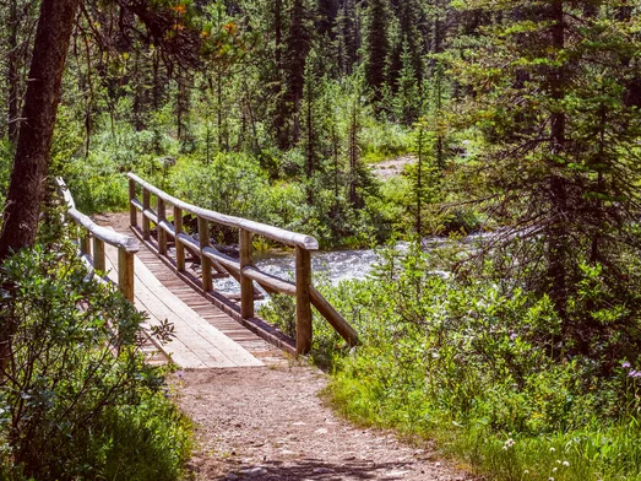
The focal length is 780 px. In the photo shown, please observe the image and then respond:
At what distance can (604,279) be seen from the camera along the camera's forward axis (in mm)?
8966

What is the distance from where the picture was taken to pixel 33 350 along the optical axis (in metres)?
4.25

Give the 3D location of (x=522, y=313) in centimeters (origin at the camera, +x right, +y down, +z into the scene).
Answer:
(159, 57, 615)

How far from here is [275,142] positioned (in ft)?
123

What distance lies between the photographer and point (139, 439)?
4831 millimetres

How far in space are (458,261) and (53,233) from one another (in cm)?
479

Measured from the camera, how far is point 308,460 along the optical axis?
531cm

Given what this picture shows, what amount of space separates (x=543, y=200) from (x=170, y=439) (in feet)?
19.4

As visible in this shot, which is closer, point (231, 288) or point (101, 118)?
point (231, 288)

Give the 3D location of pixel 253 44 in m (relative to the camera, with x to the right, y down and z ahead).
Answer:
(-0.64, -1.87, 7.43)

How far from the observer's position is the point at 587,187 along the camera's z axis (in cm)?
893

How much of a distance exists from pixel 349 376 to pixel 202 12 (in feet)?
11.7

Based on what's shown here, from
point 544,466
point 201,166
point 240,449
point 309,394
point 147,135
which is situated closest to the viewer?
point 544,466

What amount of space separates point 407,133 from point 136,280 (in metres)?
33.0

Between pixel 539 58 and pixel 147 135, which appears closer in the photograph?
pixel 539 58

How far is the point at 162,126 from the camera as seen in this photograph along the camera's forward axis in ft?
126

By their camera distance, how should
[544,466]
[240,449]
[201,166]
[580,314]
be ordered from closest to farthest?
[544,466]
[240,449]
[580,314]
[201,166]

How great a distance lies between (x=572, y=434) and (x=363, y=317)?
5353 mm

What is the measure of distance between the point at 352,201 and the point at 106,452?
2429 cm

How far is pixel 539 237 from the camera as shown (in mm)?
9835

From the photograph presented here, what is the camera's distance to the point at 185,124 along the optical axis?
40201mm

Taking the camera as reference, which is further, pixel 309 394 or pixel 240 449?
pixel 309 394

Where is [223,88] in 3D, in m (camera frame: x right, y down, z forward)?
(-4.76, -7.44, 38.23)
